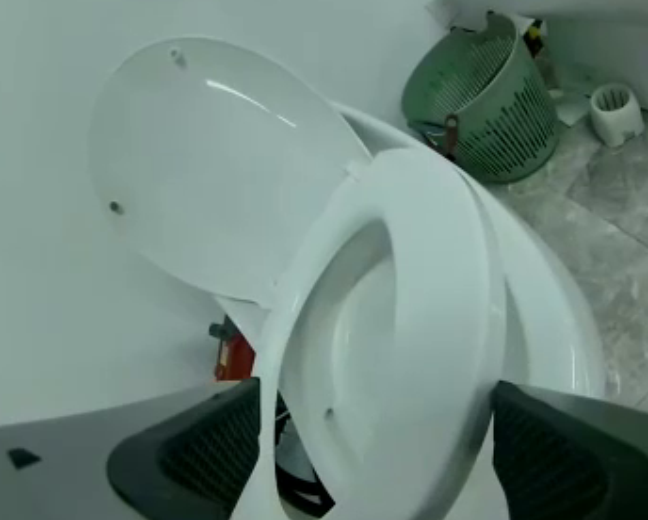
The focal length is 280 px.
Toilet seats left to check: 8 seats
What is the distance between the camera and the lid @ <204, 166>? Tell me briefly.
Approximately 411mm.

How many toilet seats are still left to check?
There are 8 seats left to check.

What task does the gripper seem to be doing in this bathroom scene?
Moving the toilet seat

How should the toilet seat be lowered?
Slowly, without letting it slam

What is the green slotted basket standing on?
The grey tiled floor

